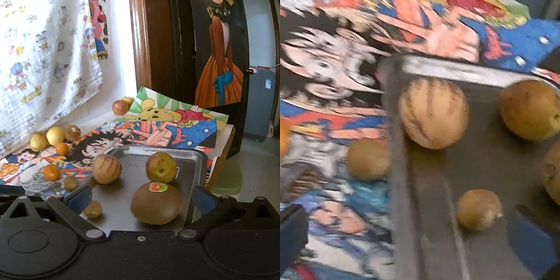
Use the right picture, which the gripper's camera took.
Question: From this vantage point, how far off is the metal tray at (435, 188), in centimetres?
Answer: 26 centimetres

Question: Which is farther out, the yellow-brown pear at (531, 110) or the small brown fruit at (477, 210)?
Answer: the yellow-brown pear

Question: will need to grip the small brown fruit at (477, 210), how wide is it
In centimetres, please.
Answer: 3 centimetres

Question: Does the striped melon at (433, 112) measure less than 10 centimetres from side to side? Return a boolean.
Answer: true

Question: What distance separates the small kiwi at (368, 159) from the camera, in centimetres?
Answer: 24 centimetres

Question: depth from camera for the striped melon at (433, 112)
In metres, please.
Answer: 0.27 metres

